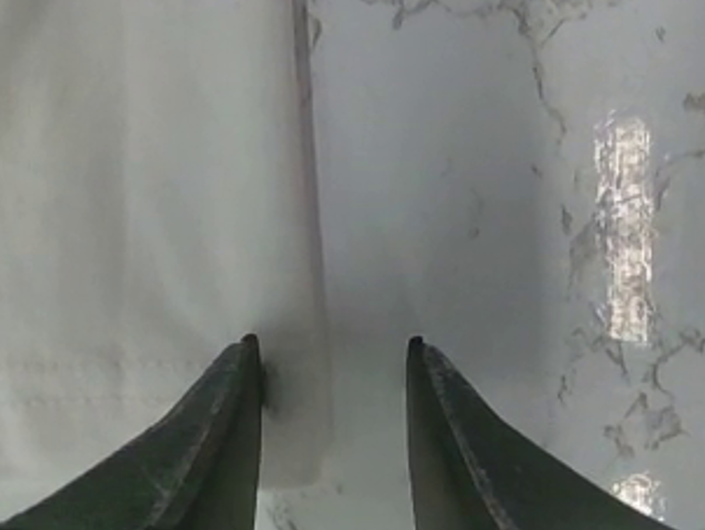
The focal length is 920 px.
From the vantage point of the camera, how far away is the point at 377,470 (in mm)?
158

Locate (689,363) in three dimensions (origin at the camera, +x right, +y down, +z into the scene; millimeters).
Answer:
(54, 16, 147)

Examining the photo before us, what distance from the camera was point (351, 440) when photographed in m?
0.157

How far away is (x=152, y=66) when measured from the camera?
14.9 centimetres

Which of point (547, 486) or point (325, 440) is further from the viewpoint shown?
point (325, 440)

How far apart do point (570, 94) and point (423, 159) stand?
0.025 m

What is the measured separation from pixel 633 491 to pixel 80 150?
0.356ft

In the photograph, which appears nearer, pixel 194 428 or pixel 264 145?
pixel 194 428

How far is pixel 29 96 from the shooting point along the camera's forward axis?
0.498 ft

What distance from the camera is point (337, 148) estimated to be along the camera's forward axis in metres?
0.149

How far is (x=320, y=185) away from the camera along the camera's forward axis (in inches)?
5.90

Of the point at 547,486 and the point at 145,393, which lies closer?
the point at 547,486

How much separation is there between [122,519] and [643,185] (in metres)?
0.097

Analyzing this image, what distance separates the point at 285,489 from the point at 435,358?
0.041 meters

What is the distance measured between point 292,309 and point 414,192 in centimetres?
2.8

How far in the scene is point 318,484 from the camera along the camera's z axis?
16.0cm

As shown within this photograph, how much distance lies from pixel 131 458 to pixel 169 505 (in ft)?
0.047

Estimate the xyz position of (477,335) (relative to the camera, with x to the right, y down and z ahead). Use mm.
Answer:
(21, 11, 151)

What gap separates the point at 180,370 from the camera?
156mm

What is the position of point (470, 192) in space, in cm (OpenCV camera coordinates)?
(1.9, -1.2, 14.7)

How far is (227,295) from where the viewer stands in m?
0.154
